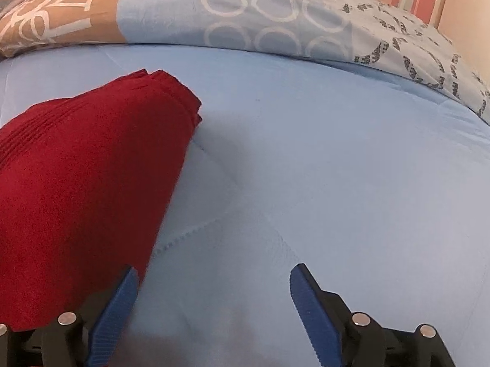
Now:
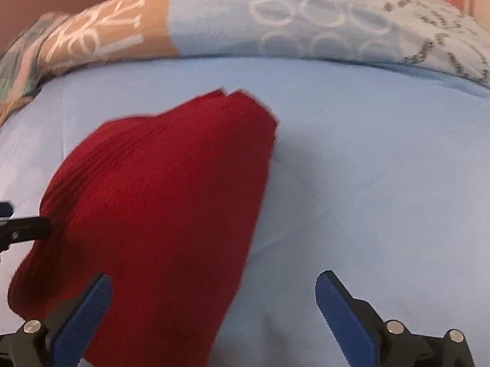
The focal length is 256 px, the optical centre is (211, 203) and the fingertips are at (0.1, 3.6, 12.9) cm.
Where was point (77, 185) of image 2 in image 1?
out of view
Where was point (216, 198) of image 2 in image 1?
[121, 180]
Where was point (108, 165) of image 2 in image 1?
[19, 149]
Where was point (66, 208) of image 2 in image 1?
out of view
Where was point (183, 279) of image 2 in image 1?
[82, 264]
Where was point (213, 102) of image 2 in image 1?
[134, 82]
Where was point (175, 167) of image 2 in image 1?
[81, 149]
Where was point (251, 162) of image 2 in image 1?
[166, 146]
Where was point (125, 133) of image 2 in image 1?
[41, 116]
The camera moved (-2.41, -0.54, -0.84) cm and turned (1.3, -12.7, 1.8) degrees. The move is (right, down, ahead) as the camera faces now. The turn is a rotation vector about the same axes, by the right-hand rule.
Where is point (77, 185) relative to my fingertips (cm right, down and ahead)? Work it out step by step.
Same point in image 1: out of view, so can't triangulate
Estimated depth ≈ 19.8 cm
Right of the camera ≈ -11.4 cm
Down from the camera ≈ -1.5 cm
From the fingertips = (right, down, depth) − fingertips = (-11.4, -1.5, 19.8) − (0.1, 3.6, 12.9) = (-11.5, -5.1, 6.9) cm
Between the fingers? no
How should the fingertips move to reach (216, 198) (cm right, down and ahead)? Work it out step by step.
Same point in image 1: (121, 180)
Lens distortion: small
Corrected for the turn = (121, 180) rotated by (-1.3, 12.7, -1.8) degrees = (181, 189)
Parallax in x = 181 − 216 = -35 px
Pixels from centre = 181 − 211 = -30 px
Depth = (focal length × move right − pixels from centre × move ahead) / parallax = (256 × (-2.41) − (-30) × (-0.84)) / (-35) = (-616.96 − 25.2) / (-35) = -642.16 / (-35) = 18.3 cm
Right of the camera = (x − centre x) × depth / focal length = (216 − 211) × 18.3 / 256 = 0.4 cm
Down from the camera = (y − centre y) × depth / focal length = (198 − 203) × 18.3 / 256 = -0.4 cm
From the fingertips = (right, down, depth) − fingertips = (0.4, -0.4, 18.3) − (0.1, 3.6, 12.9) = (0.3, -4.0, 5.4) cm
Between the fingers? no
